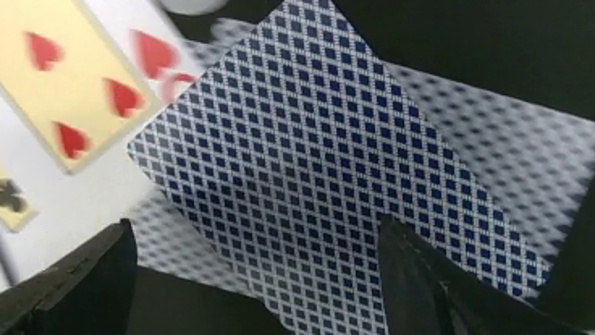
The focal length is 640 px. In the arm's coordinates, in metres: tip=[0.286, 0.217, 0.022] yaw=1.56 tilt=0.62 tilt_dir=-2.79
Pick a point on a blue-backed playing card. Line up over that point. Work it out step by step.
Blue-backed playing card: at (286, 152)
Spot straight below the gripper: (265, 227)
Offset right in the image ≈ 0.006 m
Offset up in the image ≈ 0.020 m
Image right, in the arm's axes = (cos(yaw), sin(yaw)) = (cos(1.56), sin(1.56)) = (0.011, 1.000)
Image up, in the arm's axes = (-sin(yaw), cos(yaw)) = (-1.000, 0.011)
Move = offset right × image right + offset up × image up = 0.006 × (0.011, 1.000) + 0.020 × (-1.000, 0.011) = (-0.020, 0.006) m
Target = tip + move = (0.286, 0.217) + (-0.020, 0.006) = (0.266, 0.223) m
Length of the move = √((-0.020)² + 0.006²) = 0.021 m
Lined up before moving (within 0.02 m)? 0.021 ≥ 0.02, so no
